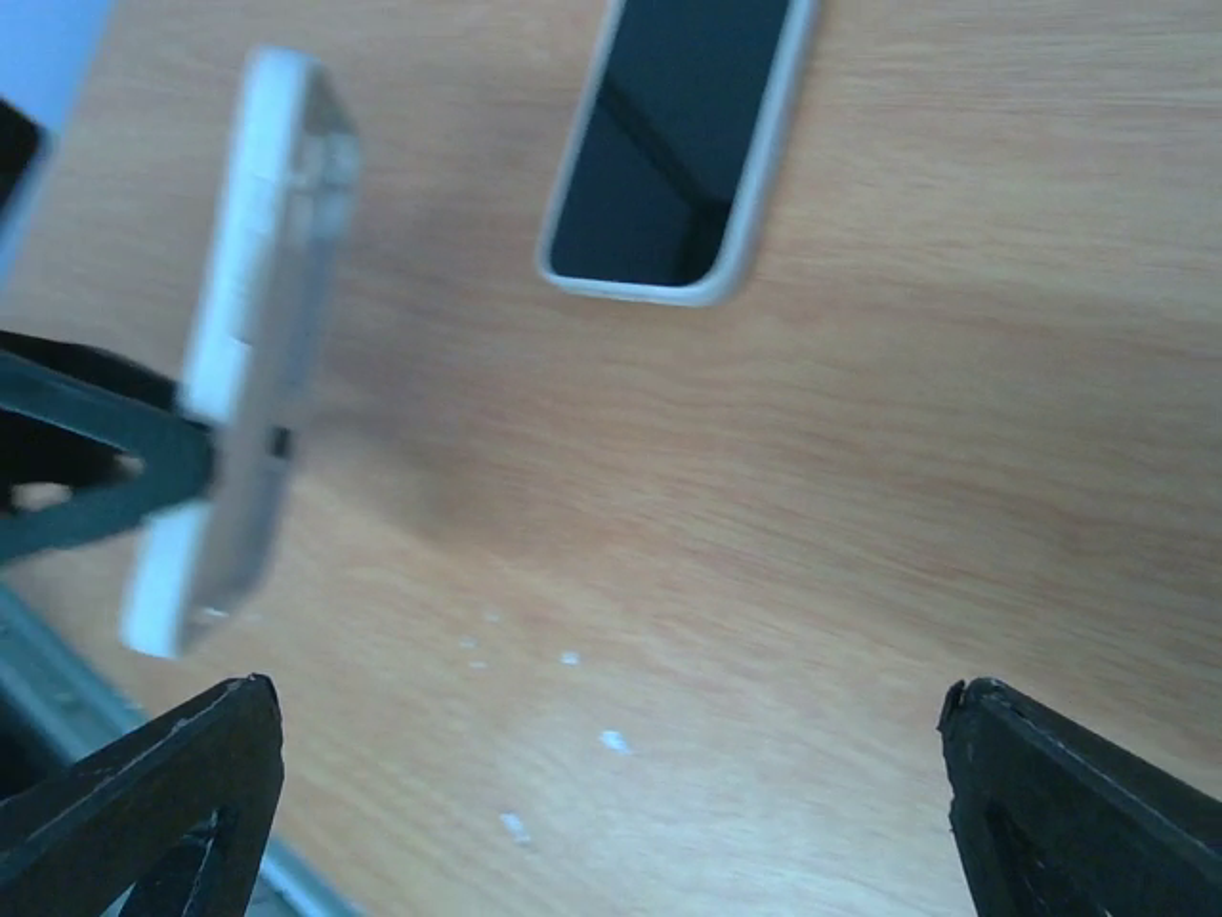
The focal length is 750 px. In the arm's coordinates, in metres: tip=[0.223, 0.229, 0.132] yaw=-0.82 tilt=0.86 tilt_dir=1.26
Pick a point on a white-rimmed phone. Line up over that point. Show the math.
White-rimmed phone: at (294, 151)
Where the gripper would land: (841, 691)
Gap right in the image ≈ -0.090 m
Gap up in the image ≈ 0.122 m
Image right, in the arm's axes = (cos(yaw), sin(yaw)) = (cos(-0.82), sin(-0.82)) = (0.682, -0.731)
Image up, in the arm's axes = (-sin(yaw), cos(yaw)) = (0.731, 0.682)
Move = gap right × image right + gap up × image up = -0.090 × (0.682, -0.731) + 0.122 × (0.731, 0.682) = (0.028, 0.149) m
Goal = tip + move = (0.223, 0.229) + (0.028, 0.149) = (0.251, 0.378) m
Length of the move = √(0.028² + 0.149²) = 0.152 m
Lined up already (within 0.02 m)? 0.152 ≥ 0.02, so no
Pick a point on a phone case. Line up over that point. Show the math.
Phone case: at (766, 151)
Where the gripper would land: (841, 691)
Gap right in the image ≈ -0.007 m
Gap up in the image ≈ 0.158 m
Image right, in the arm's axes = (cos(yaw), sin(yaw)) = (cos(-0.82), sin(-0.82)) = (0.682, -0.731)
Image up, in the arm's axes = (-sin(yaw), cos(yaw)) = (0.731, 0.682)
Move = gap right × image right + gap up × image up = -0.007 × (0.682, -0.731) + 0.158 × (0.731, 0.682) = (0.111, 0.113) m
Goal = tip + move = (0.223, 0.229) + (0.111, 0.113) = (0.334, 0.342) m
Length of the move = √(0.111² + 0.113²) = 0.158 m
Lined up already (within 0.02 m)? 0.158 ≥ 0.02, so no
